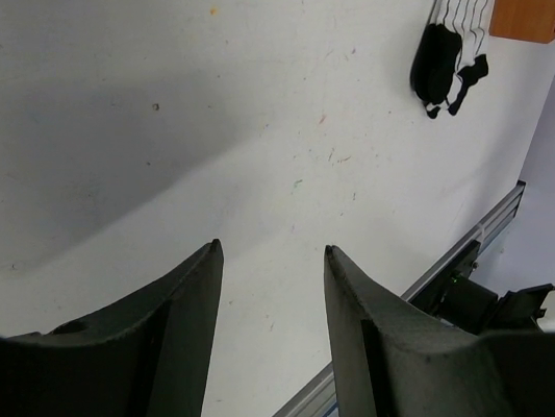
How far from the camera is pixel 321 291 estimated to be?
312 millimetres

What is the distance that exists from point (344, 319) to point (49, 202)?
108mm

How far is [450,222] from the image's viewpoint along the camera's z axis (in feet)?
1.561

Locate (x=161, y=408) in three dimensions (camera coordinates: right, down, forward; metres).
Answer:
(-0.023, 0.040, 0.083)

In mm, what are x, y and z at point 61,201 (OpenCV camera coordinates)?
(-76, -2, 145)

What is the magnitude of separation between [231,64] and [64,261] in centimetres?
10.2

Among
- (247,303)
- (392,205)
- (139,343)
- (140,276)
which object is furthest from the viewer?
(392,205)

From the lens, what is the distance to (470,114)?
38.4 centimetres

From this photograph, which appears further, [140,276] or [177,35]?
[140,276]

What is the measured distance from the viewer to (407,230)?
0.390 metres

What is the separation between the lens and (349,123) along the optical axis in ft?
0.816

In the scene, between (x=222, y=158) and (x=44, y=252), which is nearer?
(x=44, y=252)

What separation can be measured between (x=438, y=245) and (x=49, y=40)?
1.490 ft

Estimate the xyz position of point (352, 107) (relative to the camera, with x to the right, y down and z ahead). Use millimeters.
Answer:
(45, -61, 245)

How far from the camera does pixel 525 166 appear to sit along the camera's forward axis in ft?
2.214

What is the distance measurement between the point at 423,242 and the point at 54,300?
0.371 m

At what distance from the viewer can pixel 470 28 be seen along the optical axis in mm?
292

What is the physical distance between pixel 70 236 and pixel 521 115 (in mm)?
549

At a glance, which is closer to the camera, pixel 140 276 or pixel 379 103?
pixel 140 276

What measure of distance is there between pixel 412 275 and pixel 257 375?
23.6 cm

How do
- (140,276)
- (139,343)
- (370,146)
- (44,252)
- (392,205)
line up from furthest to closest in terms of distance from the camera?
(392,205) > (370,146) > (140,276) > (44,252) > (139,343)

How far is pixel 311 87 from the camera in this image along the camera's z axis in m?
0.212

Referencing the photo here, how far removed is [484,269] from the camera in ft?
2.504
